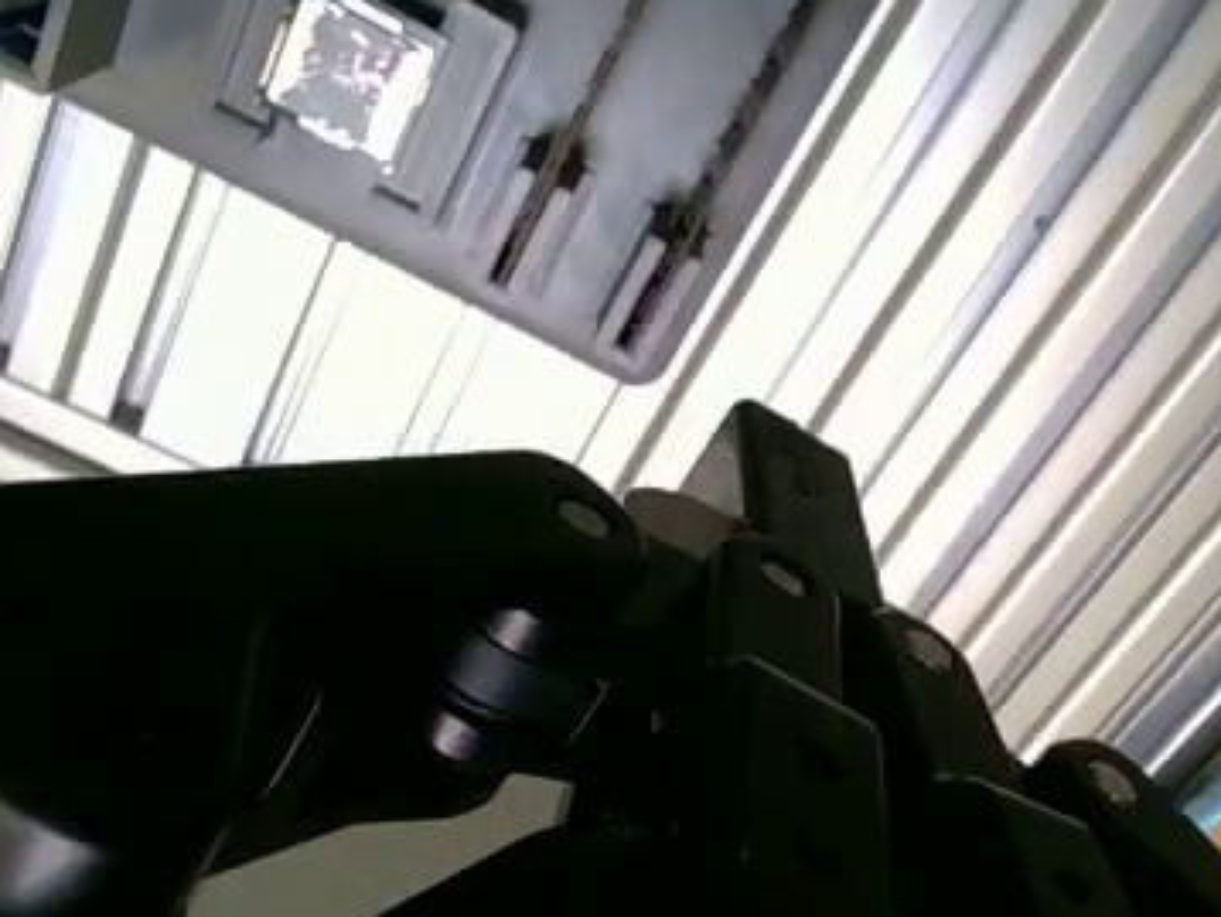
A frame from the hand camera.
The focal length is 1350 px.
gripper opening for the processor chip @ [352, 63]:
0.036 m
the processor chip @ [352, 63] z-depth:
0.322 m
